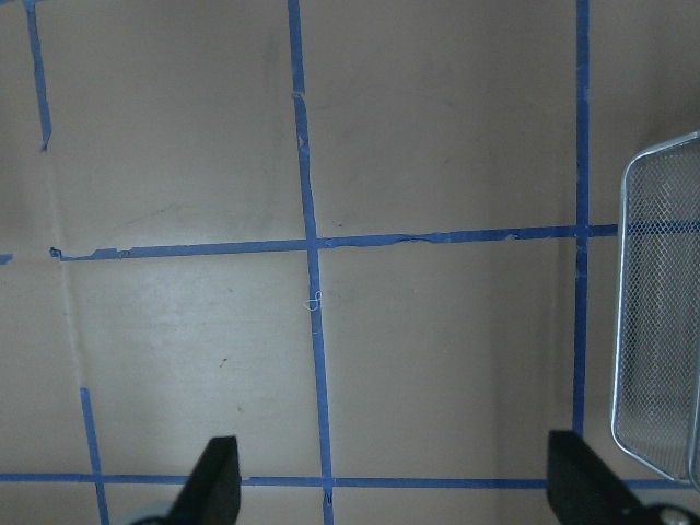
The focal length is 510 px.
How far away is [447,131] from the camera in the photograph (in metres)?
0.438

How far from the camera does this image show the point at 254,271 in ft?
1.566

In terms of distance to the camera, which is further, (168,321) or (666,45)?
(168,321)

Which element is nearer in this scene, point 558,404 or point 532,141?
point 532,141

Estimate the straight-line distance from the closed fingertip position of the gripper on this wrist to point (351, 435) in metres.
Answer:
0.354

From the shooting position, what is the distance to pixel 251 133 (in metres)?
0.456

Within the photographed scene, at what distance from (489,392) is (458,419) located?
40 millimetres

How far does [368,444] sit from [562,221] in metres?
0.278

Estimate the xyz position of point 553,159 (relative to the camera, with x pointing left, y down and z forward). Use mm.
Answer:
(-169, -86, 432)

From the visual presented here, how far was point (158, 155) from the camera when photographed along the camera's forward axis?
0.468 meters

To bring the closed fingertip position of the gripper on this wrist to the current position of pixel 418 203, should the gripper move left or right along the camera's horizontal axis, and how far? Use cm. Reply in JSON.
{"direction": "right", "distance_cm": 4.4}

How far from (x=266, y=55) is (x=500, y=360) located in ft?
1.134

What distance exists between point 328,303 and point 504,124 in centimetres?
22.3

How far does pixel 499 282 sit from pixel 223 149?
10.92 inches

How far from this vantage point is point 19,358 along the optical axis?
20.45 inches

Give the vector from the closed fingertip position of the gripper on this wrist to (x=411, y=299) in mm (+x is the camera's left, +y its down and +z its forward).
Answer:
(-40, -23, 306)

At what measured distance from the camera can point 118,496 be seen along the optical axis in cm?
53.5

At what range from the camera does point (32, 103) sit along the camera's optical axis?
47.2cm

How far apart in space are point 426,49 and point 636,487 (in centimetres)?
44.4

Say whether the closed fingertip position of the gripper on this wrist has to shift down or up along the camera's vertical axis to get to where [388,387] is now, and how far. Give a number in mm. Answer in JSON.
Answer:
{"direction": "down", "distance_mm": 63}

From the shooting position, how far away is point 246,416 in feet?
1.651

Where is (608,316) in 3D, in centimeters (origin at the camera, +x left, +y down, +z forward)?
(-22.4, 5.1, 44.9)

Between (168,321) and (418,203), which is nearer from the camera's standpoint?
(418,203)

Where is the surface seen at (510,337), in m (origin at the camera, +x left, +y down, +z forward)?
(-0.140, 0.071, 0.461)

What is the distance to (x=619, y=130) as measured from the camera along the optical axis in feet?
1.386
